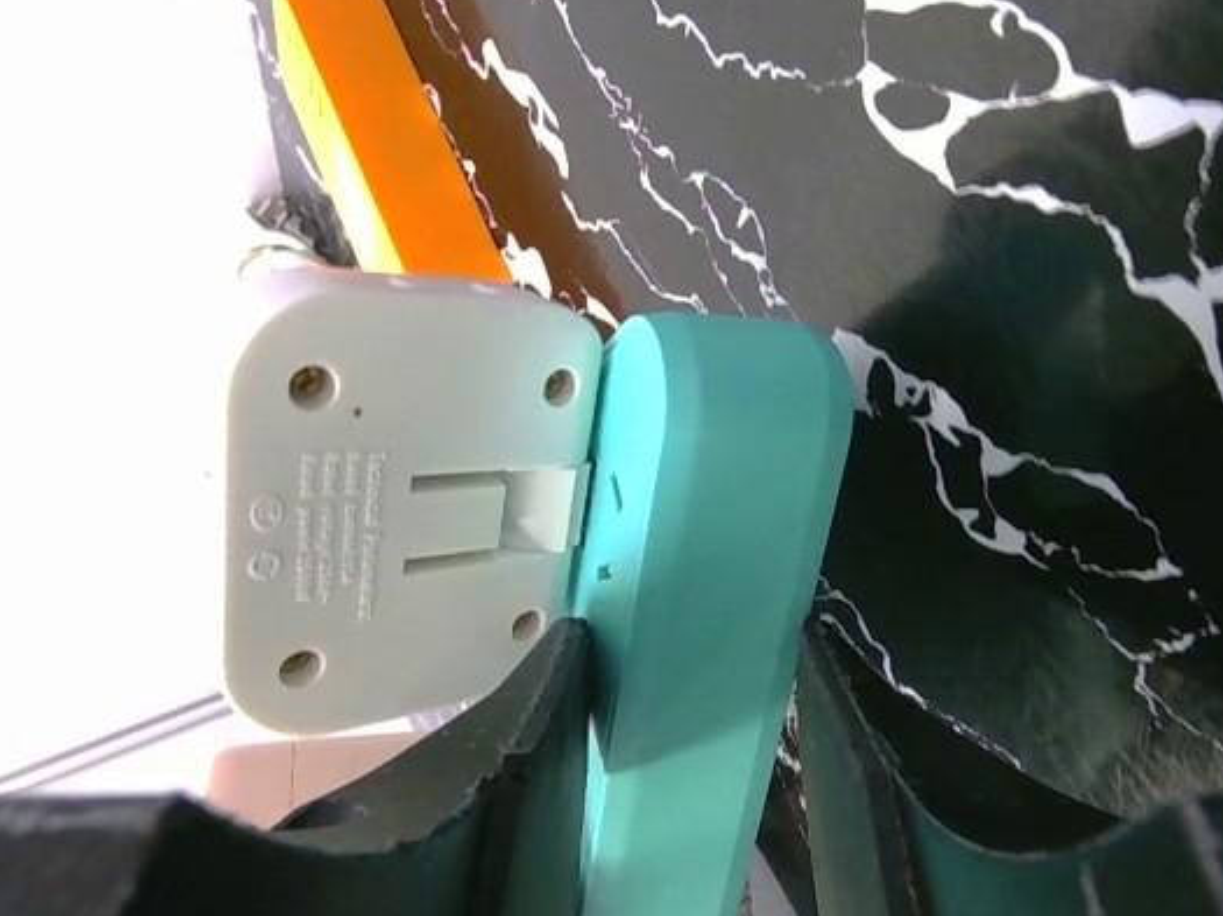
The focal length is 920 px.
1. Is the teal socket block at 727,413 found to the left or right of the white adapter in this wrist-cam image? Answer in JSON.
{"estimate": "right"}
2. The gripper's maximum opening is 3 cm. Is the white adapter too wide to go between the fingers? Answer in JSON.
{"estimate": true}
